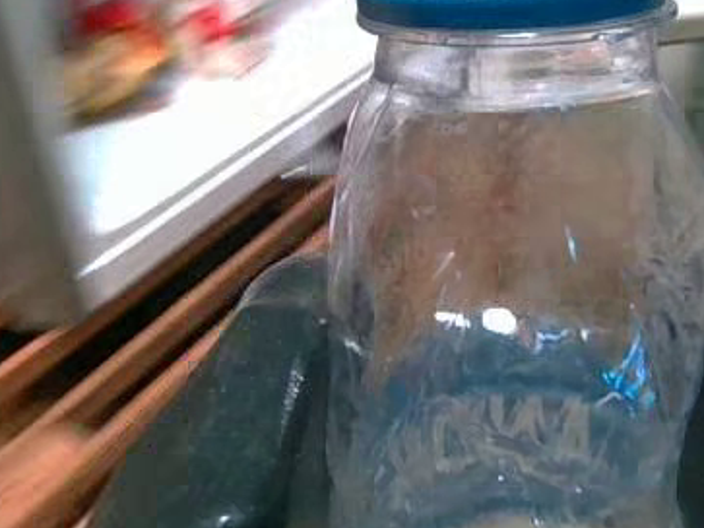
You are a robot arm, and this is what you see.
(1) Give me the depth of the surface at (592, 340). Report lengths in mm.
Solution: 72 millimeters
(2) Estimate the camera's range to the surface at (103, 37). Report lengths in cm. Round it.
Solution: 47 centimeters
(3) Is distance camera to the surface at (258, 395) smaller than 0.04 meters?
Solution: nope
